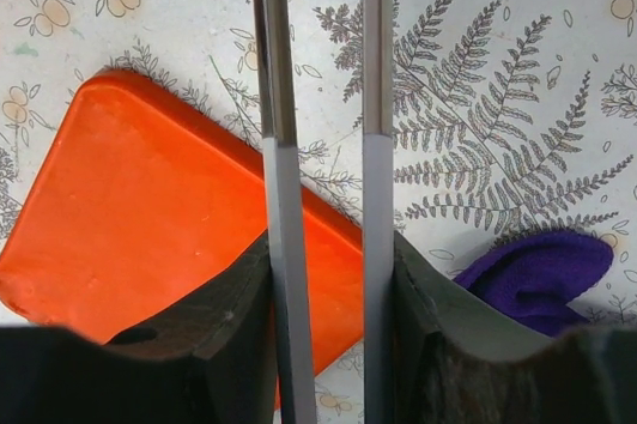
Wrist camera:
**Question:** If this photo were rotated 180 degrees, would the orange lid at <143, 216> end up right of centre?
**Answer:** yes

**Question:** If only the left half of the picture were blacked out, would the purple cloth at <538, 271> be mostly blacked out too?
**Answer:** no

**Question:** Of the two upright gridlines in a rule-of-thirds overlay, which one, left or right, is closer to the orange lid at <143, 216>?
**Answer:** left

**Question:** Suppose the planner mirrors the frame horizontally. Which side, right or left, holds the purple cloth at <538, 271>?
**Answer:** left

